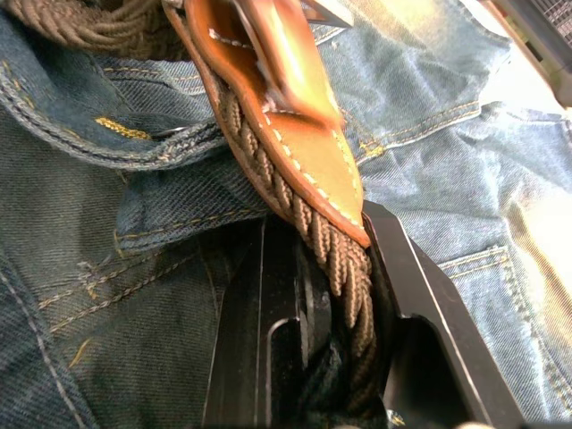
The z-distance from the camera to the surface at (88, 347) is 8.5 cm.
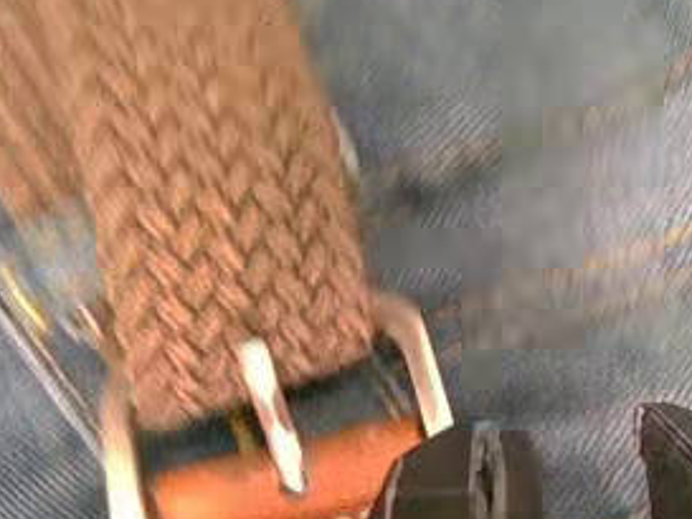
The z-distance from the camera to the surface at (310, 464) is 11.1 cm.
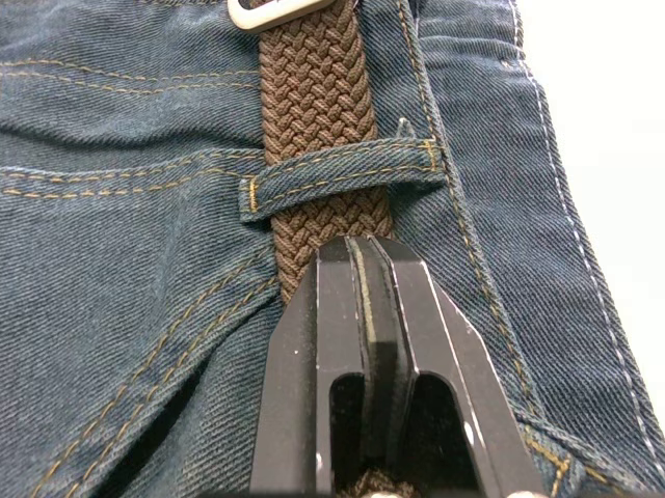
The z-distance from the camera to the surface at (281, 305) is 9.0 cm.
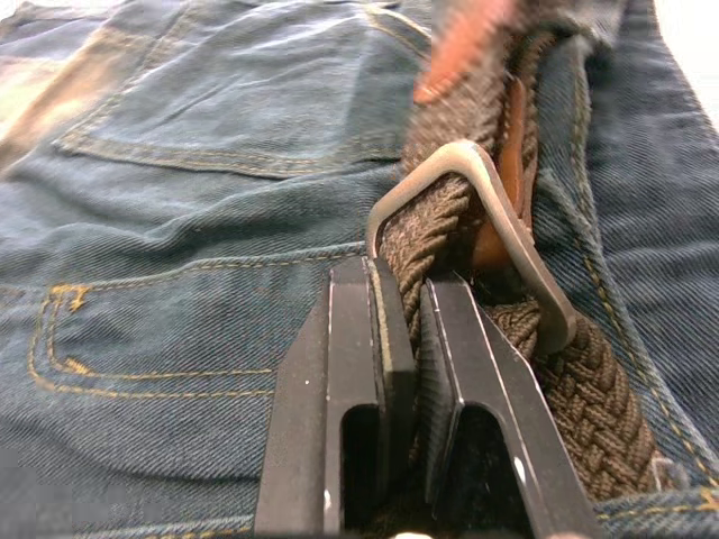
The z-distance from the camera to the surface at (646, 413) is 9.7 cm.
